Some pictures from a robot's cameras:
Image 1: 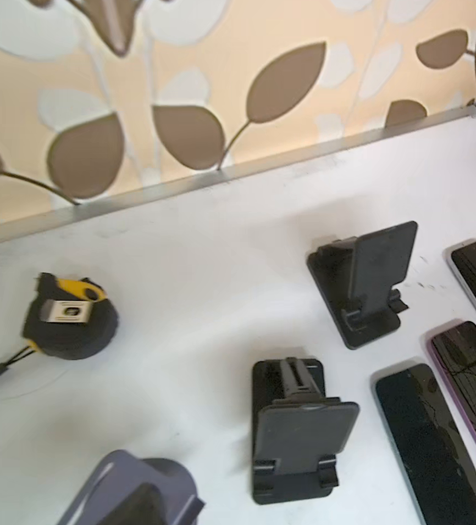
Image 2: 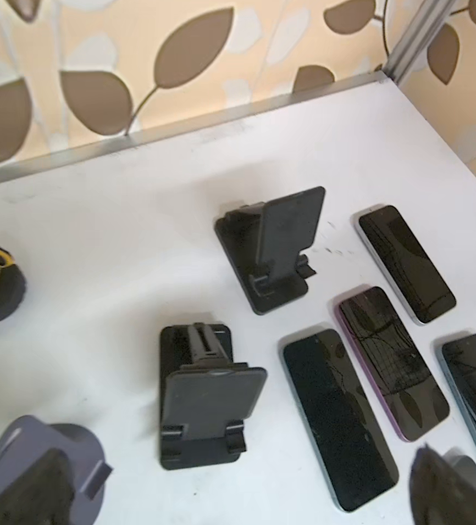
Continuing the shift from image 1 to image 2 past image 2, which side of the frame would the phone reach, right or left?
Left.
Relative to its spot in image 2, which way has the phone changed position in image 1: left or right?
Right.
